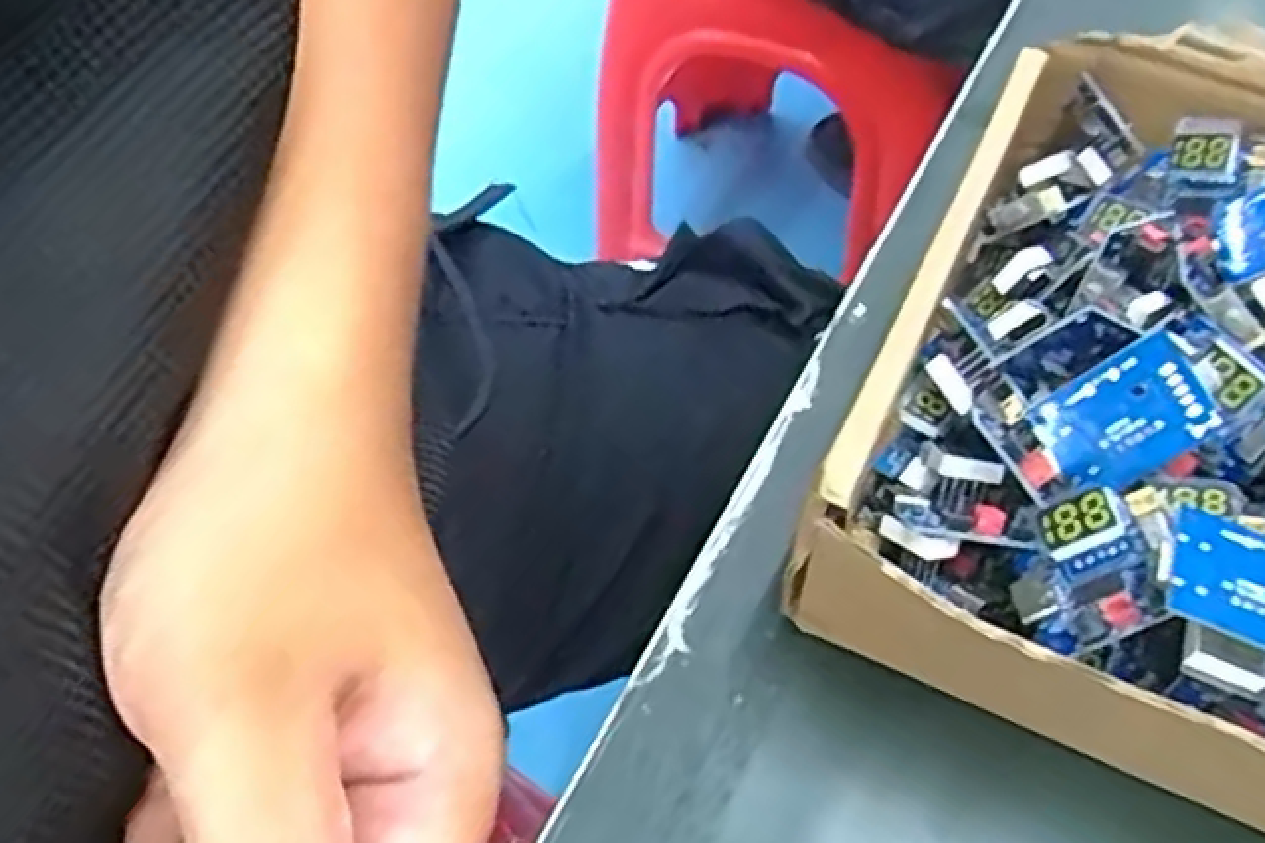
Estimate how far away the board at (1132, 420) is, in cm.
19.6
